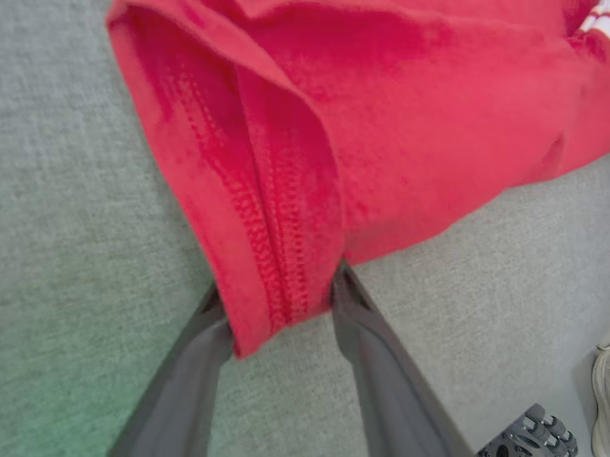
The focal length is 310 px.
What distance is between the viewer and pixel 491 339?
0.152 metres

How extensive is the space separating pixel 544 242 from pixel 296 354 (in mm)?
150

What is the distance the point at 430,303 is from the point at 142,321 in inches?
4.23

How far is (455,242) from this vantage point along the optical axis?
0.140 metres

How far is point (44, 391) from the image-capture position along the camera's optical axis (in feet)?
0.208

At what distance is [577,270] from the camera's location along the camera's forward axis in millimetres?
189

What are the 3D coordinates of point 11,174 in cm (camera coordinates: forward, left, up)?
(6.4, 6.6, 1.2)

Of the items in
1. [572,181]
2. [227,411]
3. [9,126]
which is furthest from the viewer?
[572,181]

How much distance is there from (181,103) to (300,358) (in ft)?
0.281

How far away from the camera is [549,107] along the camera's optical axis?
0.167 m

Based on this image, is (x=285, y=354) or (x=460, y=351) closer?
(x=285, y=354)

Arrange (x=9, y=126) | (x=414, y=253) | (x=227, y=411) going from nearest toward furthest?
(x=9, y=126)
(x=227, y=411)
(x=414, y=253)

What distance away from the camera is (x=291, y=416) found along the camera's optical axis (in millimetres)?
103

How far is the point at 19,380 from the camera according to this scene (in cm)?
6.1

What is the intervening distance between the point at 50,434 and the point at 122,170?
0.206 ft

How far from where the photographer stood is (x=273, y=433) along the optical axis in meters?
0.100

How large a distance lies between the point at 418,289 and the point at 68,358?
4.58 inches

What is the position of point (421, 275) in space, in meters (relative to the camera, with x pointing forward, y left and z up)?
(0.130, -0.046, -0.019)

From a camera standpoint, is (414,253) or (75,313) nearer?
(75,313)

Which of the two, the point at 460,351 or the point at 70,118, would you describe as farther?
the point at 460,351

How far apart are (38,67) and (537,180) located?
21.3 cm

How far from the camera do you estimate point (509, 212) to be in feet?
0.522

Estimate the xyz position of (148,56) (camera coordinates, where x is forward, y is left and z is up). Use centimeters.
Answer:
(7.8, 4.2, 4.6)
